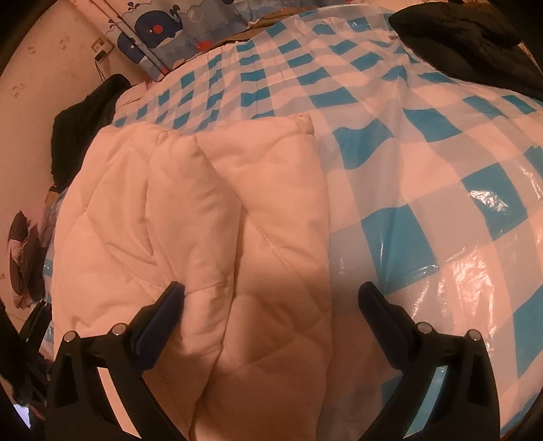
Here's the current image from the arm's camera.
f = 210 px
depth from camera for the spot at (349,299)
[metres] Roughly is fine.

The depth is 0.13 m.

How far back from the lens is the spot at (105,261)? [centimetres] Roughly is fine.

It's 11 cm away.

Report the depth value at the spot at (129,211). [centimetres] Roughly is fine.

Somewhere near 11 cm.

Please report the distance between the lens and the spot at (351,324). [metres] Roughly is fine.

Roughly 0.12 m from the viewpoint.

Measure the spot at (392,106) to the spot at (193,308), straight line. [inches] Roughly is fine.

Estimated: 11 in.

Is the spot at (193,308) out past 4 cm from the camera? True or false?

true

